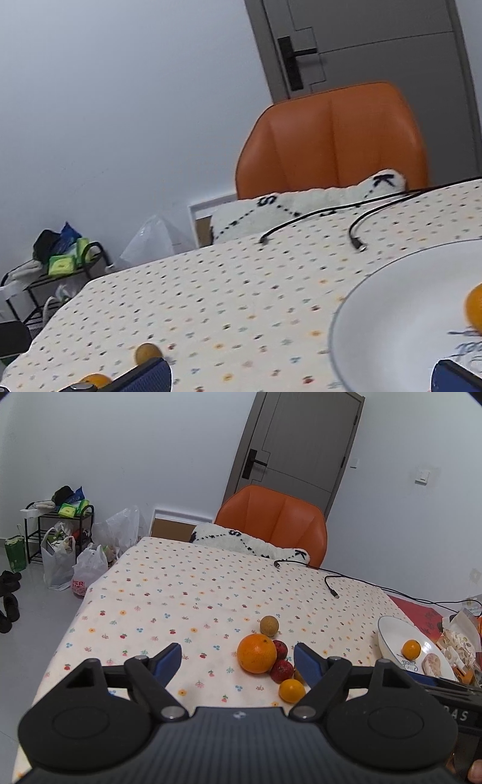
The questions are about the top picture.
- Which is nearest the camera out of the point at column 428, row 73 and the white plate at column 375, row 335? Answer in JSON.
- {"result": "white plate at column 375, row 335"}
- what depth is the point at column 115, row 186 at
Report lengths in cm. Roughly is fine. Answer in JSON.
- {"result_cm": 190}
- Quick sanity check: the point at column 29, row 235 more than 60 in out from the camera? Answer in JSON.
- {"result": true}
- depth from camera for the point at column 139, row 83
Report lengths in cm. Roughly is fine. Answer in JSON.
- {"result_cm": 176}
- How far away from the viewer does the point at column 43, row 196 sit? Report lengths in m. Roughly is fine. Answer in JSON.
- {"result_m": 1.96}
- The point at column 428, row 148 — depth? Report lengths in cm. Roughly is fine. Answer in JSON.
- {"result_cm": 167}
